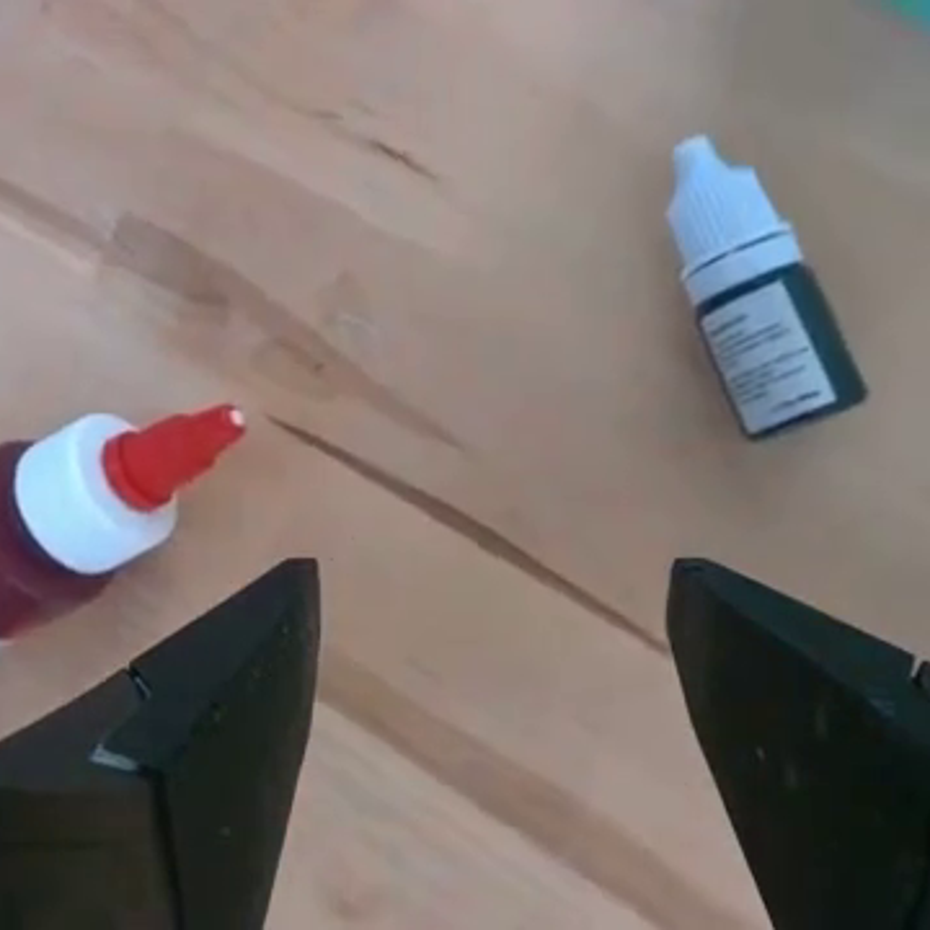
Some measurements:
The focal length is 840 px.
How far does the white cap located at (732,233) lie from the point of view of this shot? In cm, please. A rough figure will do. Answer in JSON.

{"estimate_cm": 13}

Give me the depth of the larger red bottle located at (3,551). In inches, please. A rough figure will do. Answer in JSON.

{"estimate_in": 6}

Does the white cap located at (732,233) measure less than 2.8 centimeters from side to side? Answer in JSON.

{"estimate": true}

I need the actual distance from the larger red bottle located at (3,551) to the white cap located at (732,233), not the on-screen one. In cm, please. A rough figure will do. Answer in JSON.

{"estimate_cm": 14}

